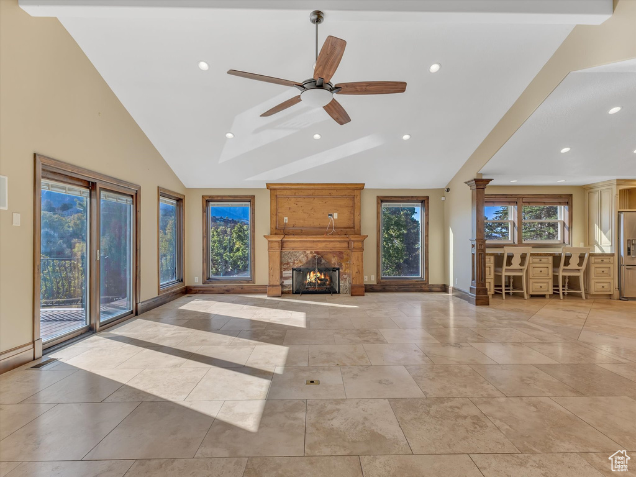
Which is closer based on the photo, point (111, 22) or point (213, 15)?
point (213, 15)

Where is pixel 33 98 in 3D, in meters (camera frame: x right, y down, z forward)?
(-2.98, -1.46, 3.29)

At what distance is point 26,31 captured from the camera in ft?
10.3

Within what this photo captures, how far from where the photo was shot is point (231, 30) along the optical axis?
3641 millimetres

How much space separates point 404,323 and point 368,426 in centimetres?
274

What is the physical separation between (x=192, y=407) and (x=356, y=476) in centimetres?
134

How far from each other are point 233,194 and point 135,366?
483 cm

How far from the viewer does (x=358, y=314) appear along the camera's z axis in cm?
532

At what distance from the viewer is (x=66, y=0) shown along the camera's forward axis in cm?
271

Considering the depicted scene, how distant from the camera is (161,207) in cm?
630

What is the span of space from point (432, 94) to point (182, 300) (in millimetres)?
5913

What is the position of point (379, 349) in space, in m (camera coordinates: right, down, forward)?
(0.71, 1.27, 3.61)

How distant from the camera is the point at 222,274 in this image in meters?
7.49

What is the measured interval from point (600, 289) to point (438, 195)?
12.8 ft

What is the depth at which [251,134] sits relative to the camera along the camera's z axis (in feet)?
18.1

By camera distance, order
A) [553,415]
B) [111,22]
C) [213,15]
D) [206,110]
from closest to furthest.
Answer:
[553,415] < [213,15] < [111,22] < [206,110]

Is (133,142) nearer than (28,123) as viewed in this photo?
No

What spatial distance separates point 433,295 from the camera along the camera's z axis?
7094 millimetres

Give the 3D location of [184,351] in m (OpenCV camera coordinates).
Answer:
(-1.51, 1.28, 3.56)

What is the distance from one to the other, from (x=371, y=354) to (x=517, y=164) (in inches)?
188

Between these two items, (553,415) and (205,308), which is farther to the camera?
(205,308)

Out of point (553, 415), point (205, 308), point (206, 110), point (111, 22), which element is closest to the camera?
point (553, 415)

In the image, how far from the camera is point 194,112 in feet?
16.3
